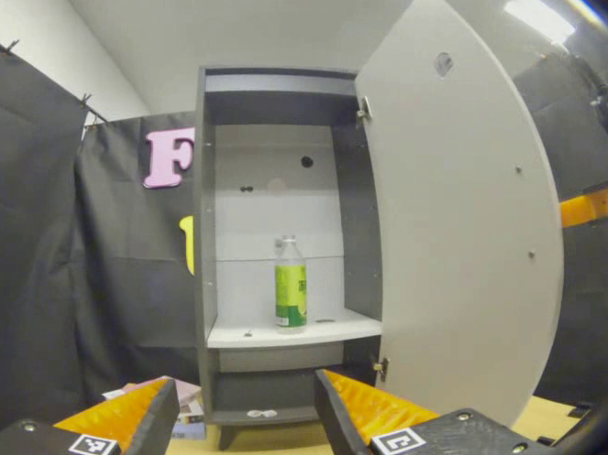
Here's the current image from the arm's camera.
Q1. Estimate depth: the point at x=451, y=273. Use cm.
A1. The camera is 37.6 centimeters from the point at x=451, y=273.

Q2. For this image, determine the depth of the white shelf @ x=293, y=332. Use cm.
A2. 56.0 centimeters, roughly.

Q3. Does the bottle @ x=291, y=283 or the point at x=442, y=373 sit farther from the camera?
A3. I think the bottle @ x=291, y=283.

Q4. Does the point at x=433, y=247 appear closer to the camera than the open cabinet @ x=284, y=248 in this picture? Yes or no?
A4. yes

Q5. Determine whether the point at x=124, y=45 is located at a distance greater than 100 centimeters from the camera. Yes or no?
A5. yes

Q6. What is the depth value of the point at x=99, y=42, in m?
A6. The point at x=99, y=42 sits about 1.585 meters away.

